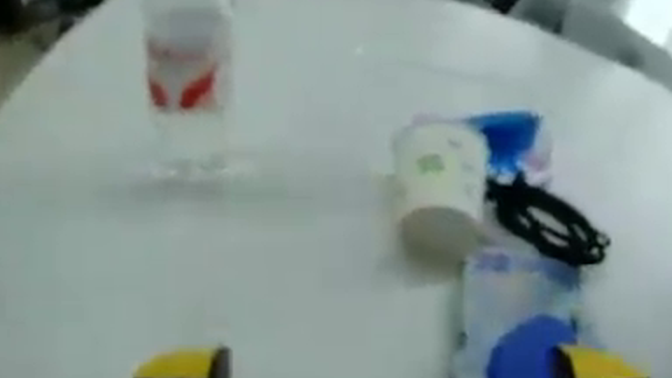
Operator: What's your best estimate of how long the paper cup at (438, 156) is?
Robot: I'd put the paper cup at (438, 156) at 3.7 in.
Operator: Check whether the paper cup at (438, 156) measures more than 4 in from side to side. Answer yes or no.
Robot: no
